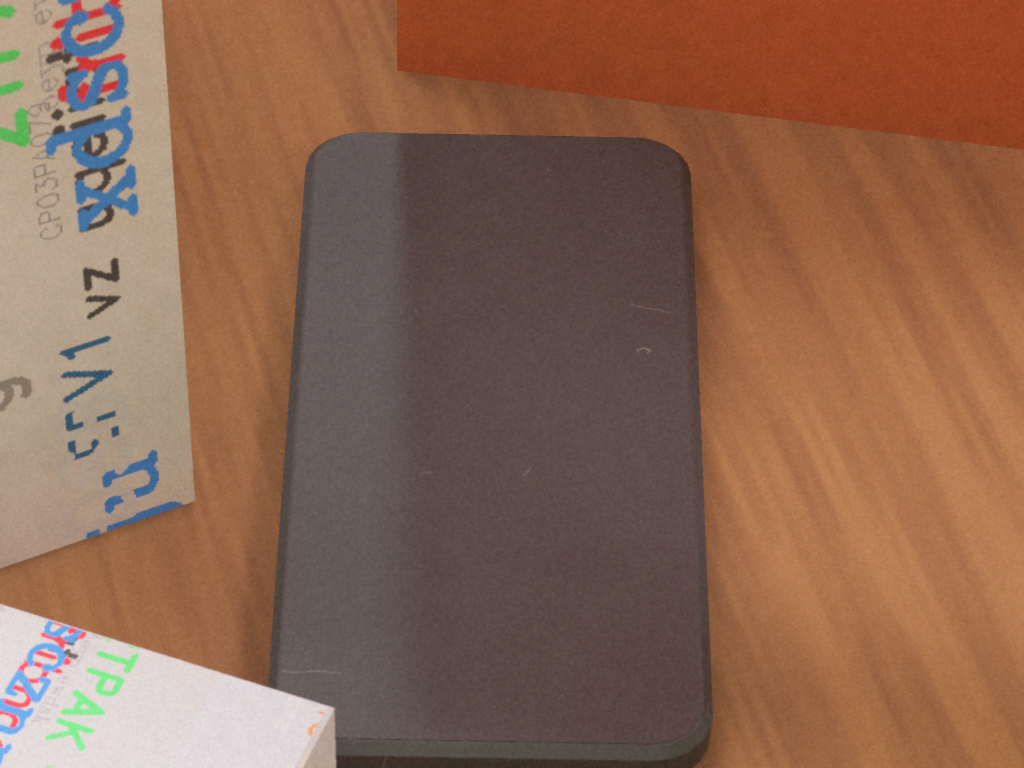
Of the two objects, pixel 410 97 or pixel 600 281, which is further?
pixel 410 97

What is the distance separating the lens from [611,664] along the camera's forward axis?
55.7cm

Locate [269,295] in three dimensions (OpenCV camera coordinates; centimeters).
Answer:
(-4.3, -1.6, 62.5)

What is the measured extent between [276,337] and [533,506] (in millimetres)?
65

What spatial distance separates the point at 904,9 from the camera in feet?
2.092

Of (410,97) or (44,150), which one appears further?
(410,97)

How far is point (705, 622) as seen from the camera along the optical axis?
56.5 cm

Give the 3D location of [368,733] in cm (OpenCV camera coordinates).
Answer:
(-2.2, 5.4, 54.6)

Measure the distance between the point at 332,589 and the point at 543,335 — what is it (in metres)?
0.067

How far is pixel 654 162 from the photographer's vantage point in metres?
0.640

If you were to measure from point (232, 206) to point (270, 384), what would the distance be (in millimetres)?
46

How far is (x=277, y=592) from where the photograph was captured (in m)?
0.568

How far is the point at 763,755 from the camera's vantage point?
555mm

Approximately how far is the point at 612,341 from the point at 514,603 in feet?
0.203

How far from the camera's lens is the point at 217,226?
2.092 feet

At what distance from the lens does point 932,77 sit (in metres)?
0.648

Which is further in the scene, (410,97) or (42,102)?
(410,97)

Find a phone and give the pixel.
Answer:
[496,455]
